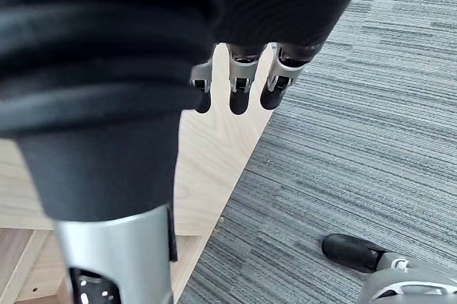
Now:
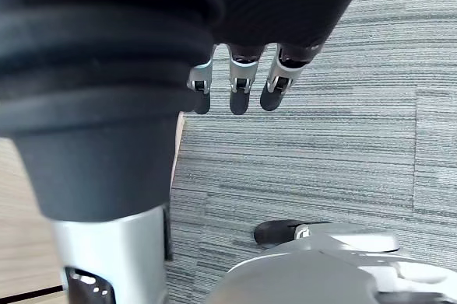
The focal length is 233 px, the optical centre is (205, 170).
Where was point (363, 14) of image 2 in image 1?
out of view
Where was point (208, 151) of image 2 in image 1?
[294, 141]
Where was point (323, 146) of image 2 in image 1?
[438, 174]
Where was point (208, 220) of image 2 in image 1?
[273, 212]
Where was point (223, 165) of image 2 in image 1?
[307, 162]
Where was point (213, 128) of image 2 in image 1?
[308, 118]
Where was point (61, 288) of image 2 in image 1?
hidden
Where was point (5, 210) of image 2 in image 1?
hidden
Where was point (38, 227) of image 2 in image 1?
hidden
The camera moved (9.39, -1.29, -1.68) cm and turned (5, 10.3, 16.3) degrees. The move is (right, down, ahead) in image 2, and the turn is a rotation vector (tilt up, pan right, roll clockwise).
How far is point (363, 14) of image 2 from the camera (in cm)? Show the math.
In image 1: out of view, so can't triangulate
Depth ≈ 62.6 cm
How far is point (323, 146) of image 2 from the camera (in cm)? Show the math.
In image 1: (438, 174)
Lens distortion: too large to triangulate
Depth ≈ 58.8 cm
